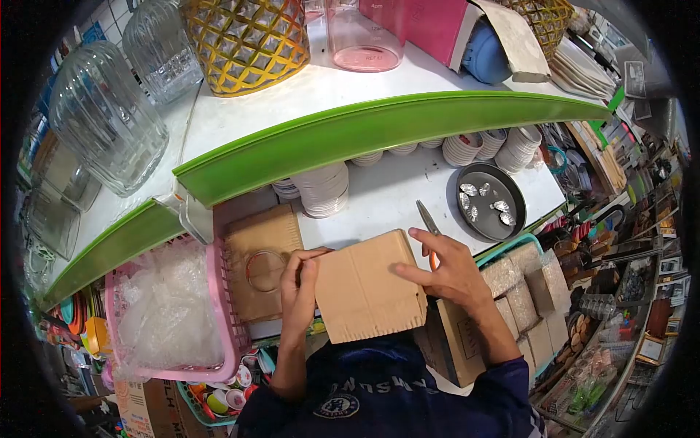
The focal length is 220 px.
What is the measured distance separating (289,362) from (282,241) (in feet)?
0.720

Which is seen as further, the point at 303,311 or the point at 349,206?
the point at 349,206

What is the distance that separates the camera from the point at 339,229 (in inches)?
18.69

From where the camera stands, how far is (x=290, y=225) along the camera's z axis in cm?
42.4

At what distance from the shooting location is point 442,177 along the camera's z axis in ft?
1.748

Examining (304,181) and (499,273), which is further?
(499,273)

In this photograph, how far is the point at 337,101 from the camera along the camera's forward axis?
0.431ft

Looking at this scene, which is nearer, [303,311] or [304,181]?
[303,311]

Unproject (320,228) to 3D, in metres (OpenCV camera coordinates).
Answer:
(-0.073, 0.024, 0.476)

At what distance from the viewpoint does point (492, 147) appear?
48.6 cm

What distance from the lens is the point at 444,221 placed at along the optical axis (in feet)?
1.584

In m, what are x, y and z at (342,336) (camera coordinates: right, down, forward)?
(-0.017, 0.157, 0.264)

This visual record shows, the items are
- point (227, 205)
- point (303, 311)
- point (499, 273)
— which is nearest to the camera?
point (303, 311)

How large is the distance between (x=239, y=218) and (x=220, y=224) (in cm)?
4.6

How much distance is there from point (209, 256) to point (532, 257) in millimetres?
805

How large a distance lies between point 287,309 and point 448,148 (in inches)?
19.66

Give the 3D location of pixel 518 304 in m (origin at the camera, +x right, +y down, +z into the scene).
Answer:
(0.449, 0.241, 0.457)

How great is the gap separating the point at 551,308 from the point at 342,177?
642mm

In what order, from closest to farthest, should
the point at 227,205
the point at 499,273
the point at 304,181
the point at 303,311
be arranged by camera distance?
the point at 303,311
the point at 304,181
the point at 227,205
the point at 499,273

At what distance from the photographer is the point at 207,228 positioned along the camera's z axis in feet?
0.456

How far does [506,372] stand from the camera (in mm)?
257

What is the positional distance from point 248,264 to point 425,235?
31.7cm

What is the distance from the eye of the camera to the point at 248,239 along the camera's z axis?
1.330ft
